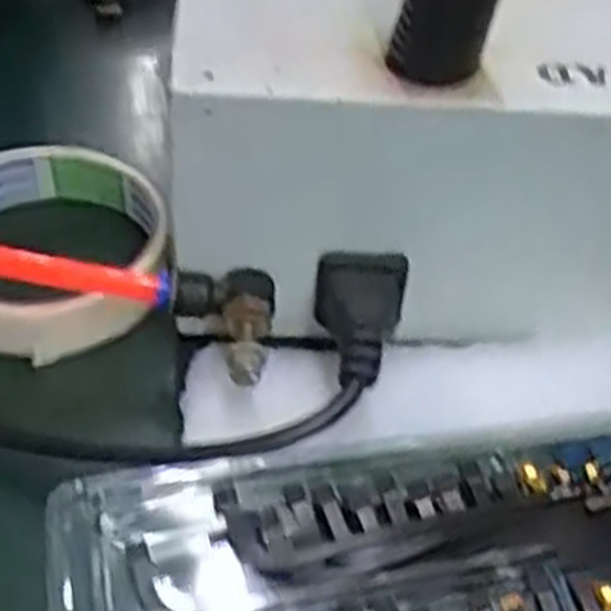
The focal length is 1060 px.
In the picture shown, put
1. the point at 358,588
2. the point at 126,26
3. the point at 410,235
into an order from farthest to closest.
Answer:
the point at 126,26 > the point at 410,235 > the point at 358,588

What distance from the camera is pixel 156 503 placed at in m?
0.308

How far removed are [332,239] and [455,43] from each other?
7.3 centimetres

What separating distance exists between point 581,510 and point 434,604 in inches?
2.18

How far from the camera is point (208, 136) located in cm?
29.6

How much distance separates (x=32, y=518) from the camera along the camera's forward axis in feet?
1.130

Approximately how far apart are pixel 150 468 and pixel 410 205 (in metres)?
0.108

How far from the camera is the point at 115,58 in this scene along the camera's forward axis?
1.659ft

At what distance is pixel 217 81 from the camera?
29.3 centimetres

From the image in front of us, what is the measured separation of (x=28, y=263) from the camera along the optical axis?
0.337 m

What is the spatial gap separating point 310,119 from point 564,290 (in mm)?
107

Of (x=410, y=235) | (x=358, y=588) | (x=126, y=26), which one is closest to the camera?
(x=358, y=588)

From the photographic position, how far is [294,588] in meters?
0.289

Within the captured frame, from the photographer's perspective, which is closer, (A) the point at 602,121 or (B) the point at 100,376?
(A) the point at 602,121

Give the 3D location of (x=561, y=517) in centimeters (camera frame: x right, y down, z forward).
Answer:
(7.5, 6.2, 30.9)

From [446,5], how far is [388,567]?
154mm

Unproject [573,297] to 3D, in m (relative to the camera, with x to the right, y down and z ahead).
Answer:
(0.088, -0.003, 0.342)

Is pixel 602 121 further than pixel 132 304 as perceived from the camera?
No

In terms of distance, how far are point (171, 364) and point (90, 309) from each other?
0.103 feet

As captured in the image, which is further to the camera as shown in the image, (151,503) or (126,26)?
(126,26)

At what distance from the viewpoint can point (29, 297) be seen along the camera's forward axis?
345 mm

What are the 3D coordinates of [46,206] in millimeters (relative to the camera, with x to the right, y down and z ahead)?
(-97, -37, 409)

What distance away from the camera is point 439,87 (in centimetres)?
29.0
